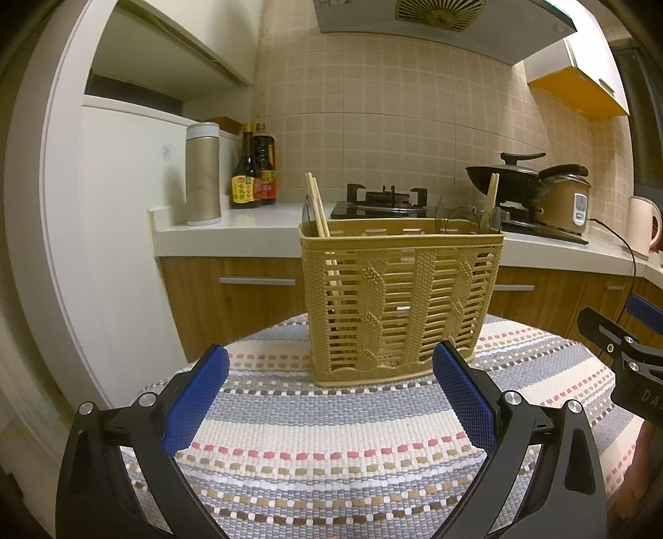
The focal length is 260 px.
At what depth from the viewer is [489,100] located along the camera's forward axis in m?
0.723

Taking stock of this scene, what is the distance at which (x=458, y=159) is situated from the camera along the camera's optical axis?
83.5cm

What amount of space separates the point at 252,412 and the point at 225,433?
0.106 ft

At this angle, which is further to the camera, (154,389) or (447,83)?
(447,83)

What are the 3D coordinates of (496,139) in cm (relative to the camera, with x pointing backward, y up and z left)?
(-78.2, 55.8, -68.4)

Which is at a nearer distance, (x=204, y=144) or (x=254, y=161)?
(x=204, y=144)

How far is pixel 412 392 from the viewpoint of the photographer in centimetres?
21.2

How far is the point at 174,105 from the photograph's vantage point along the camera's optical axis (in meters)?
0.732

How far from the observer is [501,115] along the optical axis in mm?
738

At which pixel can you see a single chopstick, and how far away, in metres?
(492, 195), 0.208 metres

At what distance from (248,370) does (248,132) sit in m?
0.682

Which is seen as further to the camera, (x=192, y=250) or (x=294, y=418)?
(x=192, y=250)

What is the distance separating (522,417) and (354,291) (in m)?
0.148

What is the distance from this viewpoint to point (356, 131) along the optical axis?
834mm

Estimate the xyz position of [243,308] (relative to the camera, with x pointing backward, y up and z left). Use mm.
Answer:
(-451, -62, 163)

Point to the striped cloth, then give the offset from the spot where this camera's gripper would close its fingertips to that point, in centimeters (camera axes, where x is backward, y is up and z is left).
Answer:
(332, 435), offset (-4.3, -9.3, -0.1)

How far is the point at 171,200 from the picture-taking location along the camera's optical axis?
454 millimetres

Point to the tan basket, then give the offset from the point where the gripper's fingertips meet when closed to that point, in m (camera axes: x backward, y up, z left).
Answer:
(398,299), offset (-0.064, 0.016, -0.053)

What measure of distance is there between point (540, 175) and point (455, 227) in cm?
51.2

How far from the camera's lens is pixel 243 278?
0.421 m
